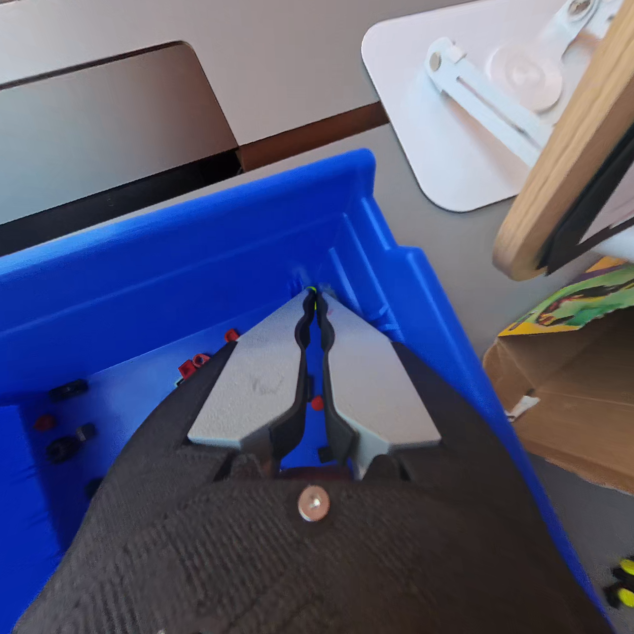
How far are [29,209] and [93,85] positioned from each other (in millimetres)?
98

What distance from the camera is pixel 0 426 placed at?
0.134m

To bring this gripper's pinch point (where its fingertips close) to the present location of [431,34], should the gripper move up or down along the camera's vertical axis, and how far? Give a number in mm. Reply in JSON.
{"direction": "up", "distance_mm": 213}

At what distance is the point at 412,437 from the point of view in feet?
0.213

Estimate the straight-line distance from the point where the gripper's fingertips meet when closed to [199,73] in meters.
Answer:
0.188

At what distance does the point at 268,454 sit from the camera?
0.070 metres

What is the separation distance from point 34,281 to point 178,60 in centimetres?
21.2

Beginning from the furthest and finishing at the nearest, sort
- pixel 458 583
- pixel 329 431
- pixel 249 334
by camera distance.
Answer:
1. pixel 249 334
2. pixel 329 431
3. pixel 458 583

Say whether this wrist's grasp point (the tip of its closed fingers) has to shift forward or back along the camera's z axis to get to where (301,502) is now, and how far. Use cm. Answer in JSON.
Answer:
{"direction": "back", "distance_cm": 10.2}

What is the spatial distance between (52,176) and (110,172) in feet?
0.114

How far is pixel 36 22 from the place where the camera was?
0.186 m

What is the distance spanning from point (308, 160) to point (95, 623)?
0.722ft

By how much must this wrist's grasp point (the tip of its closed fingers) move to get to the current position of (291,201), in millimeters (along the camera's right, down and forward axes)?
(-8, -23, -63)

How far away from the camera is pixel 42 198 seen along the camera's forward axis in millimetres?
170

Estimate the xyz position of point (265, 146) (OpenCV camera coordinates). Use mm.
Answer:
(-37, -123, 192)

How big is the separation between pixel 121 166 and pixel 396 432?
22.8cm

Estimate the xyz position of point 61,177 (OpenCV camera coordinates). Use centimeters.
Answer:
(-16.6, -9.1, 17.3)

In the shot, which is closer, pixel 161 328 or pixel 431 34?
pixel 161 328

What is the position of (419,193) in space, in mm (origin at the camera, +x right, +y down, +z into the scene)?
(76, -91, 197)

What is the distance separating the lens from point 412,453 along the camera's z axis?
6.2cm

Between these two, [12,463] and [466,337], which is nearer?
[466,337]

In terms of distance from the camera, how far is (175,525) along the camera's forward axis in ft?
0.153

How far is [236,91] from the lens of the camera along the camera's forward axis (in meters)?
0.194

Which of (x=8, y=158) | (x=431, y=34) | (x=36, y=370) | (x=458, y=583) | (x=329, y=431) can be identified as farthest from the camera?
(x=431, y=34)

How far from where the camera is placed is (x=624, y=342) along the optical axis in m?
0.170

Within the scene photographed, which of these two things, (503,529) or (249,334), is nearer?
(503,529)

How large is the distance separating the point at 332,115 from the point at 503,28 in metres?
0.171
